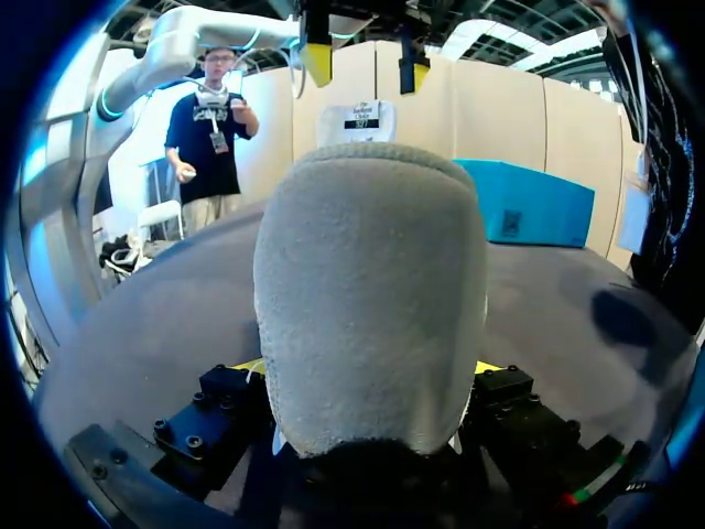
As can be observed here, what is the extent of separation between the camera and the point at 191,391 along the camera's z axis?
4.17 inches

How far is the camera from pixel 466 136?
1479 mm

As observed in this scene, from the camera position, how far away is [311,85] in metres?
1.356

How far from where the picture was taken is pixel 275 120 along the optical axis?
1543 mm

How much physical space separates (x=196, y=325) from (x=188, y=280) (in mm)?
115

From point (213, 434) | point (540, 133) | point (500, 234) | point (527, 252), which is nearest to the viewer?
point (213, 434)

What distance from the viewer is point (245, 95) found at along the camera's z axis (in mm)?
1340

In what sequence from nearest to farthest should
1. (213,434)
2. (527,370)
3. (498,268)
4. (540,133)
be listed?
(213,434) → (527,370) → (498,268) → (540,133)

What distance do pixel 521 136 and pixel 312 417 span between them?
2114 mm

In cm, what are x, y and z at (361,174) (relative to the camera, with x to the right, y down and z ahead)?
(-0.1, -2.1, 4.8)

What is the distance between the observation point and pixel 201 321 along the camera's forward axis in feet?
0.569

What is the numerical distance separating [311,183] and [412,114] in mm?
1776

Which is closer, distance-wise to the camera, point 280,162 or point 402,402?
point 402,402

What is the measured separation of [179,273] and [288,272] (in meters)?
0.332

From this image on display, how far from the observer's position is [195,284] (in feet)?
0.761

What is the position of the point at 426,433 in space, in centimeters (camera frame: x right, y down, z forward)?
(1.7, 4.6, 5.3)

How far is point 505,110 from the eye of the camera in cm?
127.7

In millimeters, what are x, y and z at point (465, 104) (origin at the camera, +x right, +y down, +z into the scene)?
(760, -1305, 1350)

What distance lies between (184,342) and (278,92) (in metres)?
2.102

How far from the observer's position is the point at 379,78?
1.235 metres

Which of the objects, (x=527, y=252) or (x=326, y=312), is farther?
(x=527, y=252)

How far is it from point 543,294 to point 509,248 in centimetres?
14.9

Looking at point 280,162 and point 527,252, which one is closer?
point 527,252
